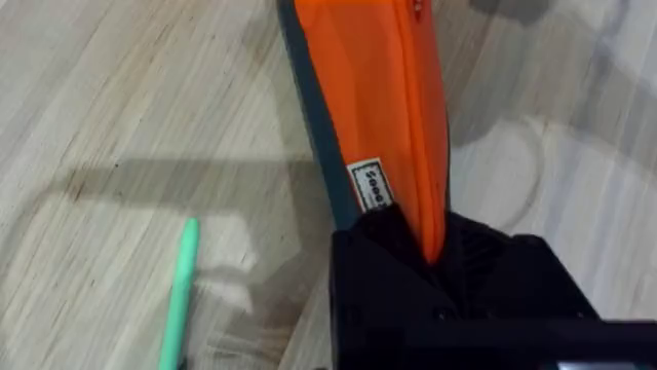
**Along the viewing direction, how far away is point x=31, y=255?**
201 mm.

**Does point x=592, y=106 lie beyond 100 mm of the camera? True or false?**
True.

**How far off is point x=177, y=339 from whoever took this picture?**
211 mm.

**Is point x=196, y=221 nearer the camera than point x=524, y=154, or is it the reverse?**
Point x=196, y=221.

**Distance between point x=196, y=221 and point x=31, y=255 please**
86 mm.

